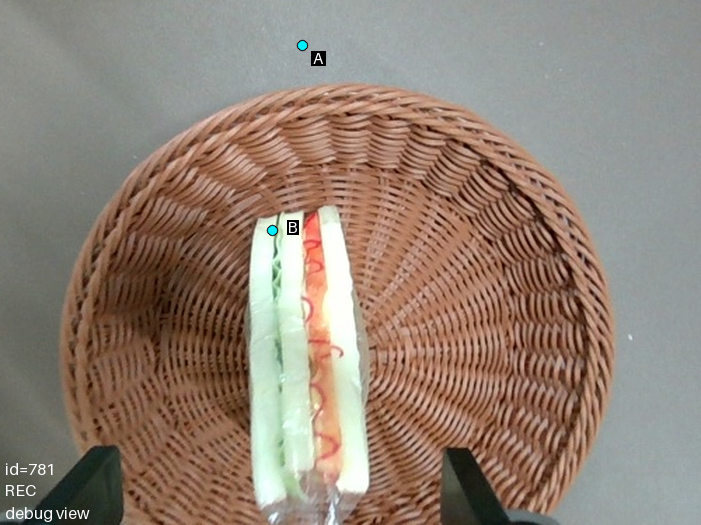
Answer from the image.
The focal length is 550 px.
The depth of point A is 31.0 centimeters.
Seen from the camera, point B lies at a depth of 29.0 centimeters.
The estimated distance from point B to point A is 10.9 centimeters.
